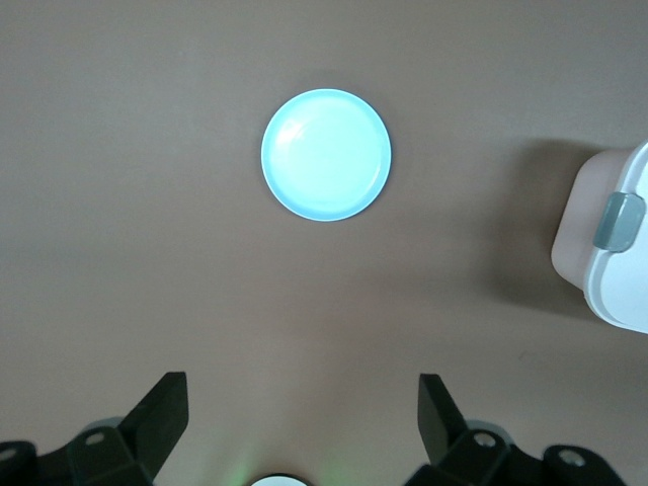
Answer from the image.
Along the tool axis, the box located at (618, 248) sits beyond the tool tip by 10.9 inches.
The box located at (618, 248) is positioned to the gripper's right.
